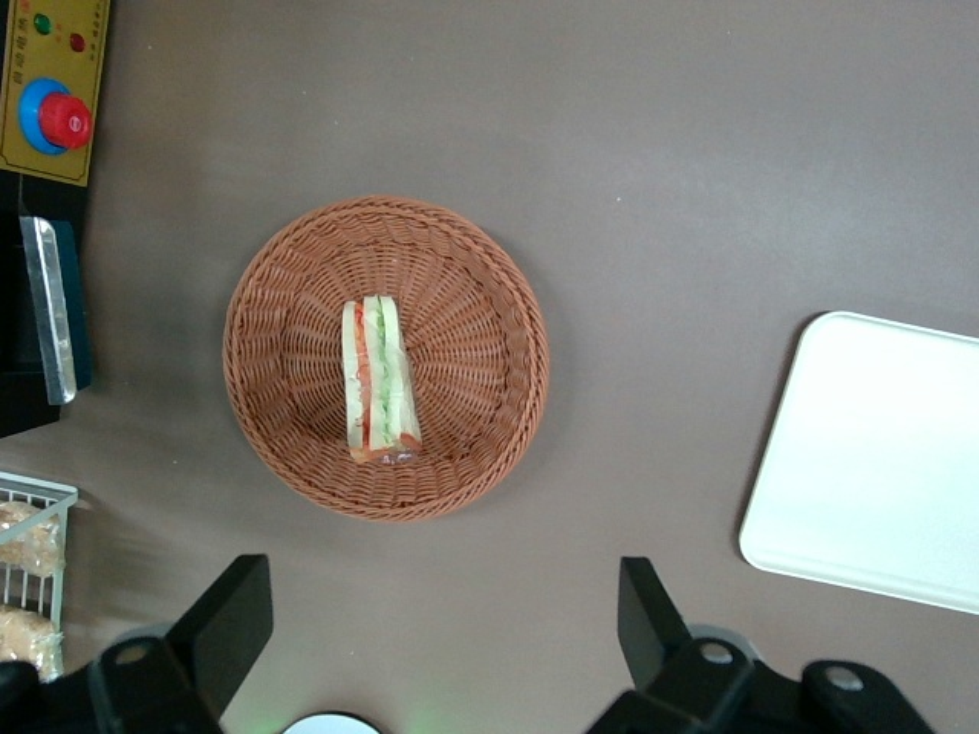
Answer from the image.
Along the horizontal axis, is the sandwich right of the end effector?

No.

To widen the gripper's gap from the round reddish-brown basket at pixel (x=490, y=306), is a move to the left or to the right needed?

Left.

